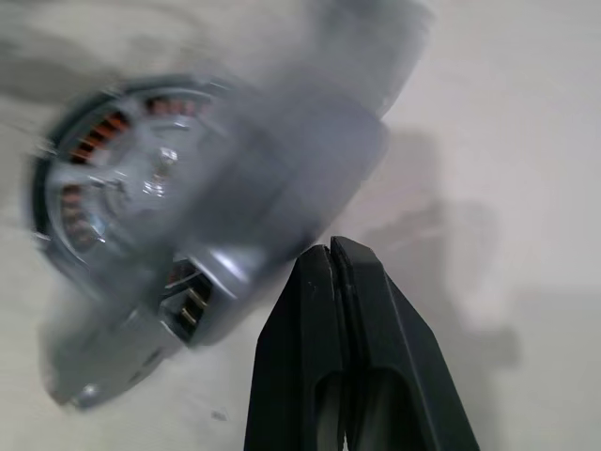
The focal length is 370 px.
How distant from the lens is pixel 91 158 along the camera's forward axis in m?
0.113

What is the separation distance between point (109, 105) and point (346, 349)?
0.105 meters

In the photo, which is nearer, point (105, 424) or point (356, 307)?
point (356, 307)

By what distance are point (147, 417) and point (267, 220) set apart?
8.1 centimetres

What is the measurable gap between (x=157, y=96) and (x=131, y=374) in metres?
0.088

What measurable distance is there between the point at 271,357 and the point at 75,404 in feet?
0.298

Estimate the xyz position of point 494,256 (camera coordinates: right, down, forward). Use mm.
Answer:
(83, 13, 155)

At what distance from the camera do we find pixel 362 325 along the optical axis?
0.208 ft

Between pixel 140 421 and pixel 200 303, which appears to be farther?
pixel 140 421

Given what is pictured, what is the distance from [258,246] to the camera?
0.078 m

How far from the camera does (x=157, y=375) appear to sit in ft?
0.396

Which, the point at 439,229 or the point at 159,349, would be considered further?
the point at 439,229

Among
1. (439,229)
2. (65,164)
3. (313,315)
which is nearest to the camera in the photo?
(313,315)

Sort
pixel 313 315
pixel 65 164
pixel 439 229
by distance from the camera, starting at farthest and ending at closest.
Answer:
pixel 439 229
pixel 65 164
pixel 313 315

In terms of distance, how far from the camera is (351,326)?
65 millimetres

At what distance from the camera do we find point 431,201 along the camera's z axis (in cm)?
16.1

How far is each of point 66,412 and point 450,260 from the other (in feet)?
0.479

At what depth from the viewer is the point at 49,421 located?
11.4 cm

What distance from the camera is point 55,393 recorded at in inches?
4.60

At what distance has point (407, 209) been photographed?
0.513 feet

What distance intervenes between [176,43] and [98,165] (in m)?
0.096

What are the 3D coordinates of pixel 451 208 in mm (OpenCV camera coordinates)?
(67, -8, 161)

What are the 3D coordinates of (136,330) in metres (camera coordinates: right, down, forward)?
(-0.043, 0.028, 0.101)
